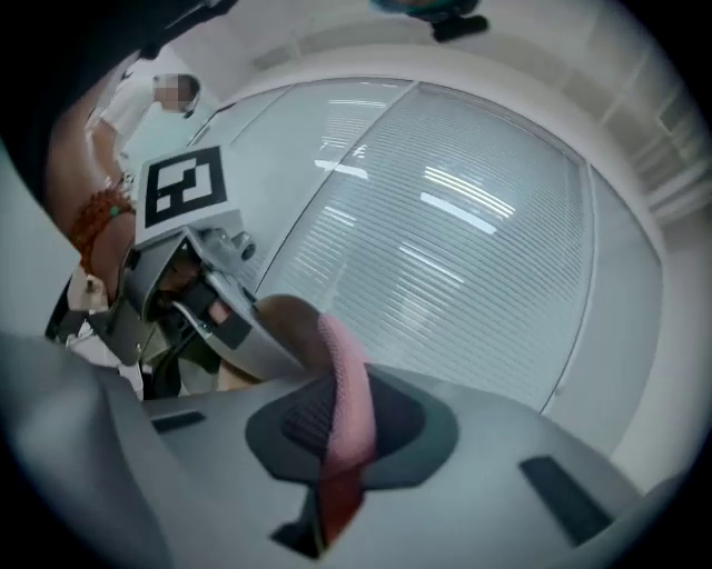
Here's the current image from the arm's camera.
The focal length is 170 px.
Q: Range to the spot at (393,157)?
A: Its depth is about 0.540 m.
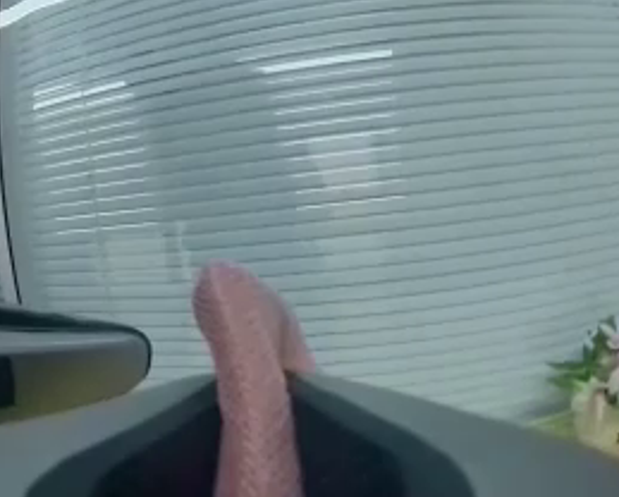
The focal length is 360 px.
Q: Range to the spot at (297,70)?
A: Its depth is about 0.440 m.
